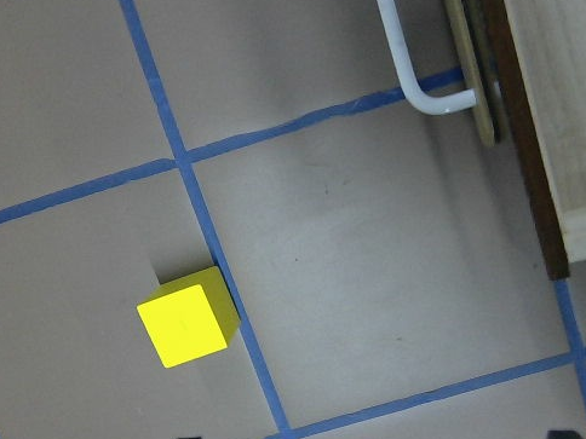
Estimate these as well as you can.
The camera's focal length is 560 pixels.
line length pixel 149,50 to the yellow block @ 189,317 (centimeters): 18.8
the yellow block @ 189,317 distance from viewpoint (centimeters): 39.2
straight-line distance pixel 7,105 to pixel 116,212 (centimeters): 10.4
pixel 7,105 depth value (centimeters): 41.5
